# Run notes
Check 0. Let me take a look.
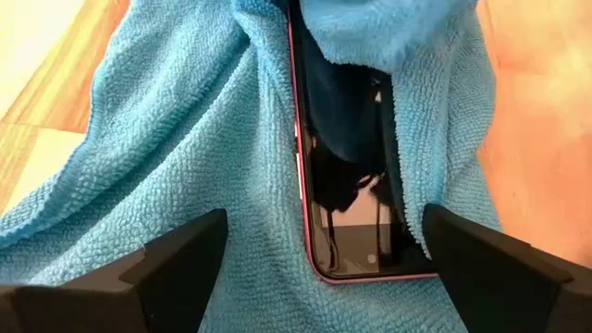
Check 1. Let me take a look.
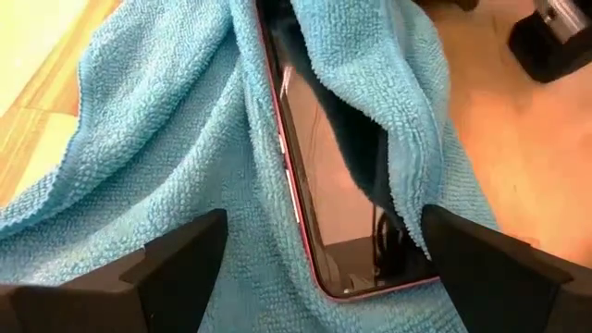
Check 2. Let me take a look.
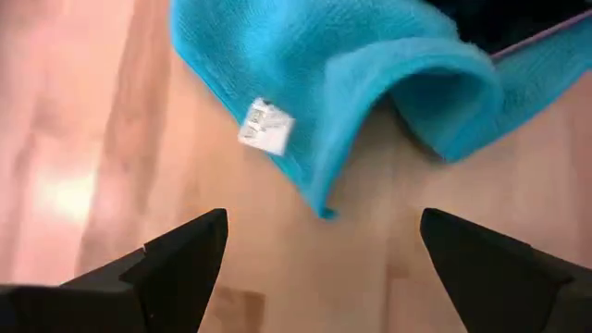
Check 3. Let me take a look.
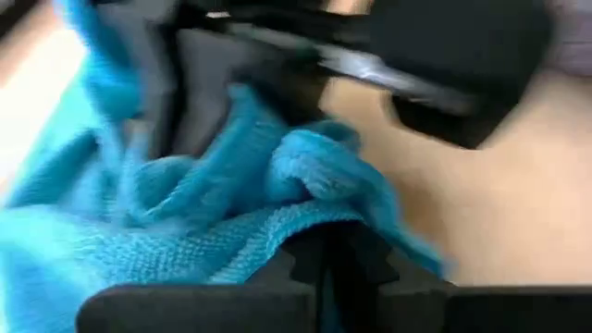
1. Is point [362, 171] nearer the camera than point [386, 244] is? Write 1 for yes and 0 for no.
0
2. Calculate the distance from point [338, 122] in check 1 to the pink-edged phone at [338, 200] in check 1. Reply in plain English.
Somewhere around 0.031 m.
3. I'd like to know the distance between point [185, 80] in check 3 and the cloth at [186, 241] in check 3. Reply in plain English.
Around 0.061 m.
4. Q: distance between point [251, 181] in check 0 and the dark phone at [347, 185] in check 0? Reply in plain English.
I get 0.038 m.
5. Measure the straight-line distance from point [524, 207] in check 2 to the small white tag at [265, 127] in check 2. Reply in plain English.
Around 0.109 m.
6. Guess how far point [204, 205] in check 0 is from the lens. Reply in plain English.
Depth: 0.112 m.
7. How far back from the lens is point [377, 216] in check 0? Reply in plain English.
About 0.110 m from the camera.
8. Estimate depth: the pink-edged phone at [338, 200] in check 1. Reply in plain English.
0.110 m or so.
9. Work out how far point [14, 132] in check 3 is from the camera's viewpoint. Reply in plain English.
Roughly 0.193 m from the viewpoint.
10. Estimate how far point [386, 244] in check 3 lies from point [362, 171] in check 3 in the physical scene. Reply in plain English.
Around 0.033 m.
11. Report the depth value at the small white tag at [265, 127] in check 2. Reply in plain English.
Looks like 0.129 m.
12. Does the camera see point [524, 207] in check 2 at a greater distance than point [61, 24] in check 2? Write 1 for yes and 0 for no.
0
